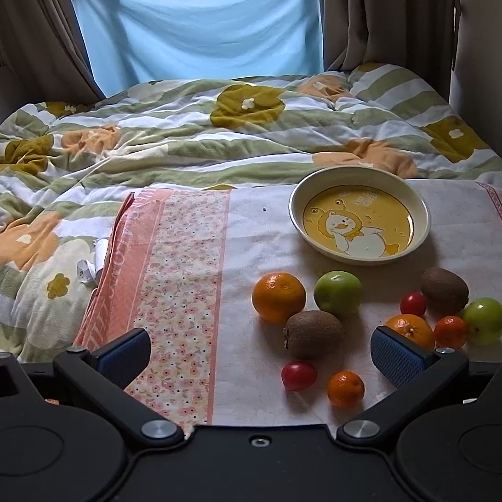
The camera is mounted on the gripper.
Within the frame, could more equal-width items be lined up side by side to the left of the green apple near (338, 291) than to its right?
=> yes
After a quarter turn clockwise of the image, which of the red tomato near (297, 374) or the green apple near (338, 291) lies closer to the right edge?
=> the green apple
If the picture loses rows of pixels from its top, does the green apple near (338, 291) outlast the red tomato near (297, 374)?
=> no
